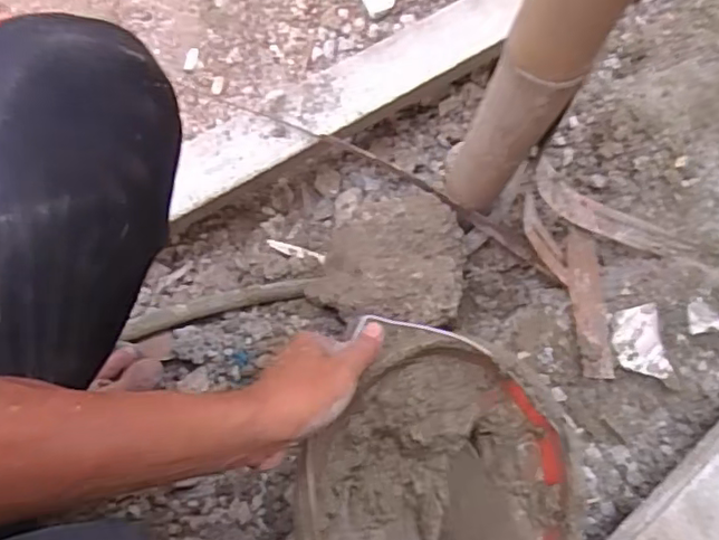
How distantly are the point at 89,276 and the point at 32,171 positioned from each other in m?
0.065

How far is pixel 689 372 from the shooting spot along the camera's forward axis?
651 millimetres

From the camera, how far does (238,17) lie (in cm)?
86.6

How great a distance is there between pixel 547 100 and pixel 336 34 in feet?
1.580

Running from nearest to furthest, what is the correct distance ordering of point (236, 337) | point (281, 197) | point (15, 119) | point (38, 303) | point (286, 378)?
point (15, 119) → point (38, 303) → point (286, 378) → point (236, 337) → point (281, 197)

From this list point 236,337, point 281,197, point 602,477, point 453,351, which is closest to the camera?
point 453,351

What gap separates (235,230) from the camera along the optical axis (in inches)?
31.53

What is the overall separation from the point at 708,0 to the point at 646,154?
209mm

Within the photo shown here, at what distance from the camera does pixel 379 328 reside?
19.87 inches

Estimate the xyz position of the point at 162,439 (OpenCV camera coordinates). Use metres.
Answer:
(-0.114, 0.098, 0.391)

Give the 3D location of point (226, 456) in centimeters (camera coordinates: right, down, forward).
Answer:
(-8.3, 11.6, 41.9)

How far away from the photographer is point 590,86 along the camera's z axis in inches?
29.87

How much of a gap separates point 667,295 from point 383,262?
30.7cm

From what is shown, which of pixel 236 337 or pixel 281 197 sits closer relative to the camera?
pixel 236 337

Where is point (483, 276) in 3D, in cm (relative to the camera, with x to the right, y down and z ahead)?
(14.9, 0.8, 77.8)

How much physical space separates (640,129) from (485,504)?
0.462 m

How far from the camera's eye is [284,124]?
69.7 centimetres

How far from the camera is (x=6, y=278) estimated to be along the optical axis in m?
0.348

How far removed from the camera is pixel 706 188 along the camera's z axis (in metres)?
0.701

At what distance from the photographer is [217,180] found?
0.687 meters

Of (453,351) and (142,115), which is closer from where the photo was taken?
(142,115)

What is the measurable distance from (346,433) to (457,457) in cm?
9.7

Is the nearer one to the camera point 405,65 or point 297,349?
point 297,349
